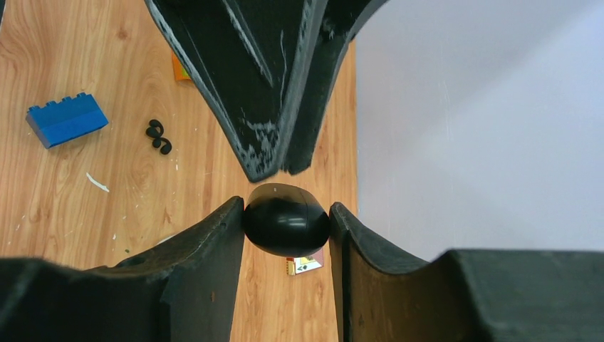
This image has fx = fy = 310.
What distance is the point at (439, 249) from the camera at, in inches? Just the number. 25.8
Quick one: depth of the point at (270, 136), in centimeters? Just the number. 11.4
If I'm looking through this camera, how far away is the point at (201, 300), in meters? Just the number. 0.082
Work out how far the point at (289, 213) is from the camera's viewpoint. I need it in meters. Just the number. 0.126
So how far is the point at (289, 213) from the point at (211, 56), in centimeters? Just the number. 6.7
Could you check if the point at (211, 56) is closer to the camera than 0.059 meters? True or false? false
